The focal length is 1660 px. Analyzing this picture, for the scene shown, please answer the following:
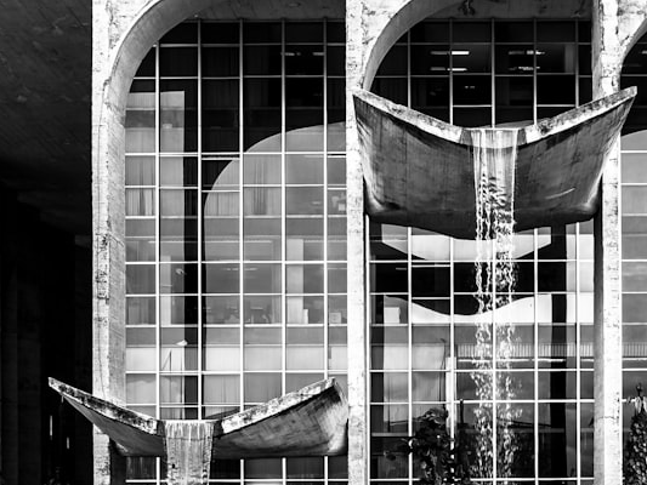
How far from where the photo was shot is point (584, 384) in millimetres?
31637

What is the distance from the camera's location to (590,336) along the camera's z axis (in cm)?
3178

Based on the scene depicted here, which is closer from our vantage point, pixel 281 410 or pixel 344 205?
pixel 281 410

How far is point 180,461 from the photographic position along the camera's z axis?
24.0 meters

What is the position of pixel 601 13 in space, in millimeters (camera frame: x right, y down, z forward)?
(4477, -3687, 26981)

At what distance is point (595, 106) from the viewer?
75.3 ft

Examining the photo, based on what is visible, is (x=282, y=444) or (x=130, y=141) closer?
(x=282, y=444)

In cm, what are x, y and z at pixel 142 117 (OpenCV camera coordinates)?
(-345, -240, 3157)

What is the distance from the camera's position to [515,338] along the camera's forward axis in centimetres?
3201

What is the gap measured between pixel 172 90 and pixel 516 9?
6696 millimetres

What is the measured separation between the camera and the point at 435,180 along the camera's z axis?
25489 millimetres

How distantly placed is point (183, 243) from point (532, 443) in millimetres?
7616

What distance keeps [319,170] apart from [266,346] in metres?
3.53

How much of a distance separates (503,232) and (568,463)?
7168 millimetres

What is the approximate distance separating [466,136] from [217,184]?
29.9 ft

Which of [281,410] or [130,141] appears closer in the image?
[281,410]

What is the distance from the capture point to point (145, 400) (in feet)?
102

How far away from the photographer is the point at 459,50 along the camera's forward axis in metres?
32.3

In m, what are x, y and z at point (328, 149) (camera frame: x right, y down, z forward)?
(0.09, -1.78, 31.83)

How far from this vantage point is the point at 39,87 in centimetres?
3923

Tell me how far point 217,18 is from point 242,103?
65.7 inches
